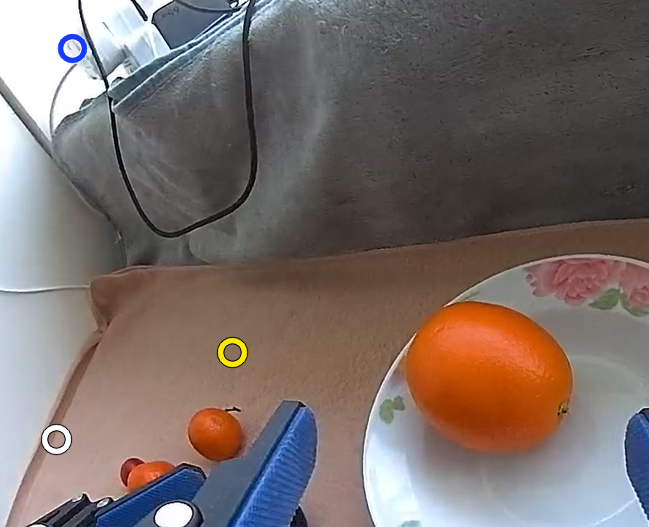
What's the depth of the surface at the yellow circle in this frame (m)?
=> 0.403
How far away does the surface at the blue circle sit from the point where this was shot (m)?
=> 0.392
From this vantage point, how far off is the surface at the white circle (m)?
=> 0.490
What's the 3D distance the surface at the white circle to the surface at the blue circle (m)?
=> 0.382
